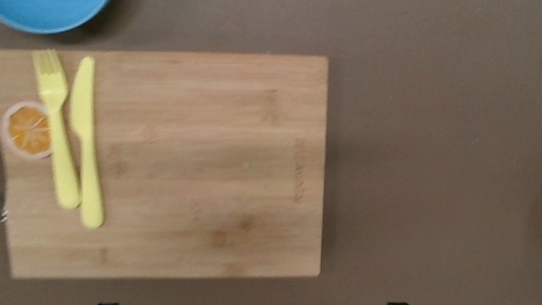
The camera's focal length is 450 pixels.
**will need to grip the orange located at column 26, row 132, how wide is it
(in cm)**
4.7

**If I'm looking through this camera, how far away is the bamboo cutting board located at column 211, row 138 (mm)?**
457

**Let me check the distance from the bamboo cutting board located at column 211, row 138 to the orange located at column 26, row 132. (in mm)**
183

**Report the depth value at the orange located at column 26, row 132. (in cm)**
44.2

